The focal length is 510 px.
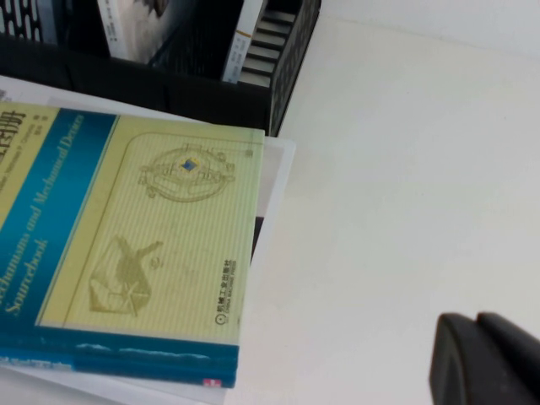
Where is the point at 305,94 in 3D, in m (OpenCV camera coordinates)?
(0.039, -0.122, 0.526)

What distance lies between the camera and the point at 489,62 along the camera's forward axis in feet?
1.906

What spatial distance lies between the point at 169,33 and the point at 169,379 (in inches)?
12.43

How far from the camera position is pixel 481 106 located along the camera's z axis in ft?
1.752

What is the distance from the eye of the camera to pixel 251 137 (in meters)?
0.392

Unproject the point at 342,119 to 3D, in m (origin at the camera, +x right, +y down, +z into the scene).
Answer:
(0.074, -0.094, 0.508)

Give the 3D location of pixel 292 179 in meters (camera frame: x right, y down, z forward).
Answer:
(0.022, -0.031, 0.457)

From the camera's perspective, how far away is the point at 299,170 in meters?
0.464

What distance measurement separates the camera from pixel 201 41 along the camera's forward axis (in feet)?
1.653

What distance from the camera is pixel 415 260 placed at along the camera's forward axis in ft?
1.360

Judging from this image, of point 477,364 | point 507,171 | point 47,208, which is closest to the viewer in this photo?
point 477,364

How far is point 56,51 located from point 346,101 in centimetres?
27.4

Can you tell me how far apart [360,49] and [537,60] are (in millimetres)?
204

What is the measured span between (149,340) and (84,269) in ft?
0.204

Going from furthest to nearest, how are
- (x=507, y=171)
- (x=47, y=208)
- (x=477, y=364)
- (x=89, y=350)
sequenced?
(x=507, y=171) → (x=47, y=208) → (x=89, y=350) → (x=477, y=364)

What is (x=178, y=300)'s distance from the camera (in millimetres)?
304

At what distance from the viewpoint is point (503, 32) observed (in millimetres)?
581

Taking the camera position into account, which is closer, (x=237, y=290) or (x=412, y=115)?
(x=237, y=290)

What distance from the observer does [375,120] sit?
511 mm

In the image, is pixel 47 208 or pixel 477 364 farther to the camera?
pixel 47 208

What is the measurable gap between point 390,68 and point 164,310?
39.1cm

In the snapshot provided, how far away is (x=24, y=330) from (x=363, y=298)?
23.2 centimetres

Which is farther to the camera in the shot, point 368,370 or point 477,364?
point 368,370
